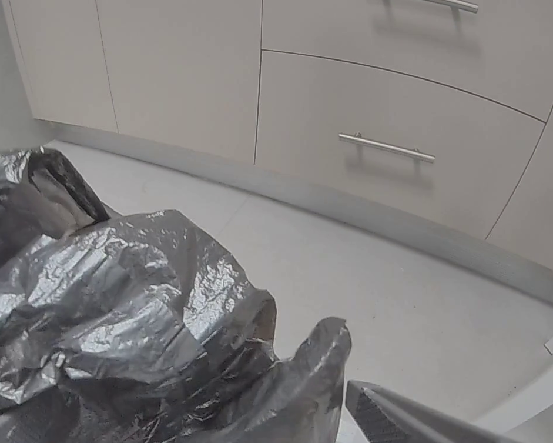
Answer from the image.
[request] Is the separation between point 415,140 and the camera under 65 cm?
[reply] Yes.
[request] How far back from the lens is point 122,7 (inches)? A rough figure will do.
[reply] 19 in or so.
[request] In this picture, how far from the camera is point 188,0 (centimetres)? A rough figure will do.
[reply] About 45 cm.
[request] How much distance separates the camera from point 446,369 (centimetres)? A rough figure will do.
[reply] Somewhere near 45 cm.
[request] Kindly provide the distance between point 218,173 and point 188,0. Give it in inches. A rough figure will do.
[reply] Just about 15 in.
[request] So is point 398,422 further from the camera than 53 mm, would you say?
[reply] Yes.
